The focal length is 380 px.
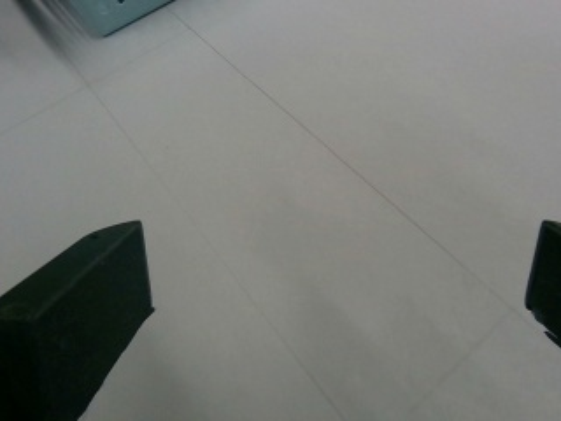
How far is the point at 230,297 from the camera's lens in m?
0.199

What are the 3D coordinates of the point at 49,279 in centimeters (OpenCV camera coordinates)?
(-3.9, 1.2, 6.7)

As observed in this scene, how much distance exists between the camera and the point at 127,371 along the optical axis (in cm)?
18.9

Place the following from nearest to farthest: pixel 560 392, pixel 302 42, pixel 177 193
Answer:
pixel 560 392
pixel 177 193
pixel 302 42

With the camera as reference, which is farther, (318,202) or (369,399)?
(318,202)

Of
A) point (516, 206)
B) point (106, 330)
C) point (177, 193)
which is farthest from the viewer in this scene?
point (177, 193)

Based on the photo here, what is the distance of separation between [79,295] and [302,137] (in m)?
0.195

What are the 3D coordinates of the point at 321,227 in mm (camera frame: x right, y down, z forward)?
(23, 9, 212)

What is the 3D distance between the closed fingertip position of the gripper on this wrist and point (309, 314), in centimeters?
8.9

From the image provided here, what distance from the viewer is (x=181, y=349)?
190mm

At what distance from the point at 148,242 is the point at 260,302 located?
76 millimetres

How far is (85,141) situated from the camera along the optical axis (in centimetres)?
26.8

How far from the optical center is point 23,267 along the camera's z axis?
226 mm

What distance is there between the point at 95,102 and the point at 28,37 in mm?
119

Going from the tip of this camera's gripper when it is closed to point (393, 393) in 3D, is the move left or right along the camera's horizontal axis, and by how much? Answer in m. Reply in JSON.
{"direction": "right", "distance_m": 0.035}

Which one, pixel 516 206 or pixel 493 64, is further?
pixel 493 64

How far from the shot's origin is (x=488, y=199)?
205 mm

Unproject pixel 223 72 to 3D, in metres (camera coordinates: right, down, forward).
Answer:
(-0.042, -0.102, 0.284)

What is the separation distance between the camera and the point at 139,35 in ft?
1.049

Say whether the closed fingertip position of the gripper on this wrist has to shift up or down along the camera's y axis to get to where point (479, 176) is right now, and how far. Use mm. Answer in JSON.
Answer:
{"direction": "up", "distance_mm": 26}

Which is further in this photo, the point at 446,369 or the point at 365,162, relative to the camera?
the point at 365,162

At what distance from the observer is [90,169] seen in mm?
255

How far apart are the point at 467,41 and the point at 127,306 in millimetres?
289

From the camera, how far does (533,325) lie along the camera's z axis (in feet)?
0.558

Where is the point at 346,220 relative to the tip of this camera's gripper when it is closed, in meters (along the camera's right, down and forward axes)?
(0.022, -0.001, 0.100)

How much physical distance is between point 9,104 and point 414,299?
319mm

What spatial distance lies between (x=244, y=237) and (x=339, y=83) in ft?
0.427
